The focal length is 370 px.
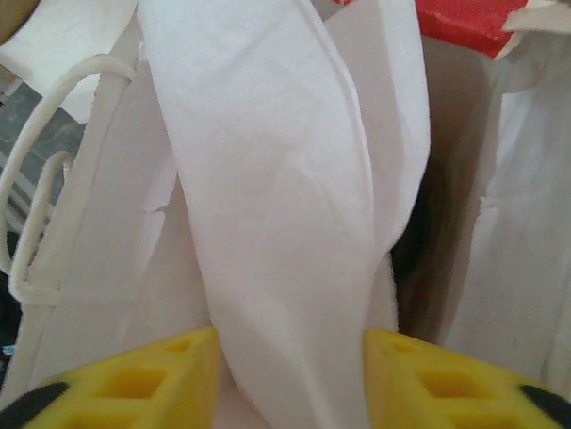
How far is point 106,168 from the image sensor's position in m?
0.120

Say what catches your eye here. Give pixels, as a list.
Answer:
- bag (268, 200)

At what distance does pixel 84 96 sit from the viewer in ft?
1.222

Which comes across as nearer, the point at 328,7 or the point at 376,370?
the point at 376,370

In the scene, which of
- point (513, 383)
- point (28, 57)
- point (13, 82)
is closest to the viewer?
point (513, 383)

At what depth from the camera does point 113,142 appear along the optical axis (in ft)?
0.394

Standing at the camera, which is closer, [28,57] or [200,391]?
[200,391]

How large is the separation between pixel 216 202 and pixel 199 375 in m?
0.048

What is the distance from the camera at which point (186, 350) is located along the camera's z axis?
0.079 metres

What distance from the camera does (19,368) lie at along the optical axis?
106mm

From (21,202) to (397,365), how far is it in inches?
19.96

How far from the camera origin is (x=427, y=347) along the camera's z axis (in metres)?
0.078

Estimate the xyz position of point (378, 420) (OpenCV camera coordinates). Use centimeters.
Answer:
(2.0, 4.5, 8.1)

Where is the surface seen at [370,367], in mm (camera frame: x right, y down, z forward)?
(20, 36, 86)

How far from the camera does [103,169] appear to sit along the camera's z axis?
11.9 cm

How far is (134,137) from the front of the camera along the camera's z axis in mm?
127

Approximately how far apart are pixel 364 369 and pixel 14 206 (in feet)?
1.629

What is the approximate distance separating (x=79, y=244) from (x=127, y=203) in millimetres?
22
